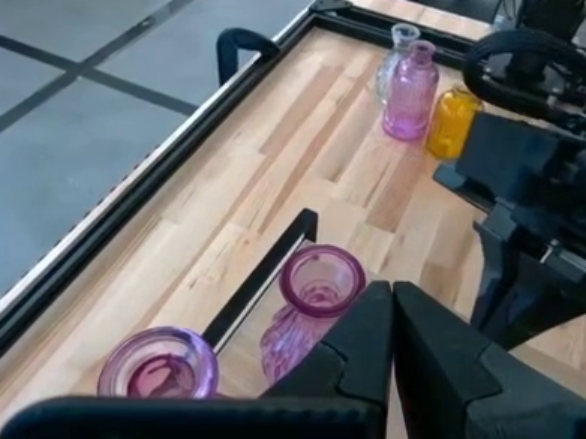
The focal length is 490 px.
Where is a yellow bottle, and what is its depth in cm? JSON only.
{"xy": [457, 107], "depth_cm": 61.0}
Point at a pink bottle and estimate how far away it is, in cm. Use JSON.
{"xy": [414, 86], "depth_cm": 62.0}
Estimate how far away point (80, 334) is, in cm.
44.8
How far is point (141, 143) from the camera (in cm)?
184.7
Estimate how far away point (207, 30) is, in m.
2.419
